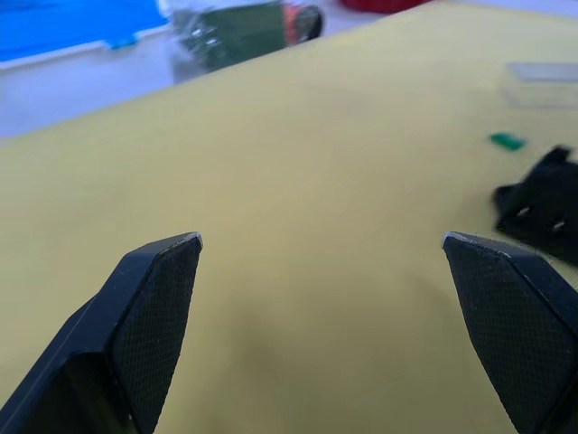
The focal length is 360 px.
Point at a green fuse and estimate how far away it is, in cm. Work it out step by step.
Location: (507, 139)
Endpoints: (491, 134), (521, 147)
Apparent size = sqrt((521 - 491)^2 + (147 - 134)^2) = 33 px
Physical size: about 2.1 cm
Depth = focal length * physical size / apparent size = 360 * 2.1 / 33 = 22.9 cm
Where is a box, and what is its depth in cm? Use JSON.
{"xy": [539, 210], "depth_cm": 16.1}
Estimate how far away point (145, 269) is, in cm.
7.0
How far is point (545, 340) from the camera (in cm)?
6.2
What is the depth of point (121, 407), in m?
0.060
